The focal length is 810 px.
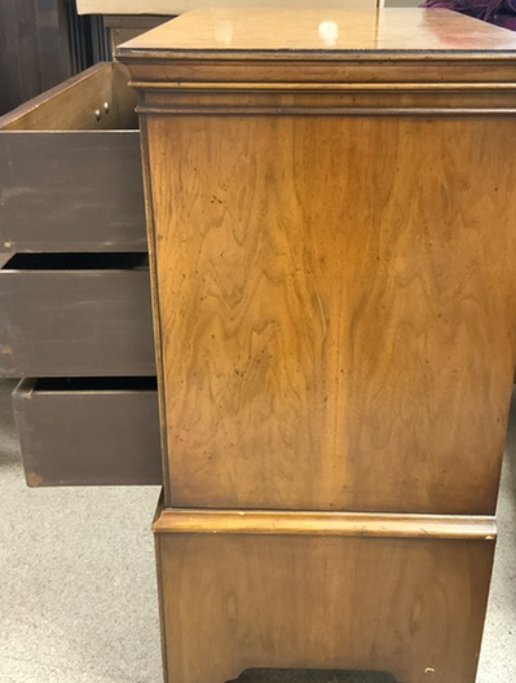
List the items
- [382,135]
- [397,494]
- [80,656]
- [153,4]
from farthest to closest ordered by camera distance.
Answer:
[153,4]
[80,656]
[397,494]
[382,135]

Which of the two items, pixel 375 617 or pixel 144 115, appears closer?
pixel 144 115

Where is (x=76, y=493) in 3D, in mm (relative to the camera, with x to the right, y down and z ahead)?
(-360, 302, 1616)

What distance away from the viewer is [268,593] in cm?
102

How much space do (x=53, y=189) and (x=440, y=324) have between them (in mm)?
459

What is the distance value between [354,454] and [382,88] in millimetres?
409

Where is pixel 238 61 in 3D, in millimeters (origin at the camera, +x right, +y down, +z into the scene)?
(-18, -262, 760)

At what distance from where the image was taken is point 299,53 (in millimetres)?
754

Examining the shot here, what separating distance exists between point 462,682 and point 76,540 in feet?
2.39

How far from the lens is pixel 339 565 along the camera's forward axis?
100 centimetres

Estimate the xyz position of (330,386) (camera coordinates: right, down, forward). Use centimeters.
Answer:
(8, 5, 91)

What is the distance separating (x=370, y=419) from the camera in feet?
3.02

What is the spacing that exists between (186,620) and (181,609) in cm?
2

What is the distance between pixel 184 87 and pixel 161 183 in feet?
0.33

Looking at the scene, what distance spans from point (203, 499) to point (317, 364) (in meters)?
0.23

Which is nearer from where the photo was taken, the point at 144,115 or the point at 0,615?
the point at 144,115

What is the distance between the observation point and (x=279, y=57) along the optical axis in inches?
29.8

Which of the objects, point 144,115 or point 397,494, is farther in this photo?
point 397,494

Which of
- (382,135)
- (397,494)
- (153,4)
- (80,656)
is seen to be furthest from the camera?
(153,4)

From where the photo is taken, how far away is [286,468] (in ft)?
3.13

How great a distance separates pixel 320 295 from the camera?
2.86 feet

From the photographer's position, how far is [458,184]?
811 millimetres

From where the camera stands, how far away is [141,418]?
101 cm
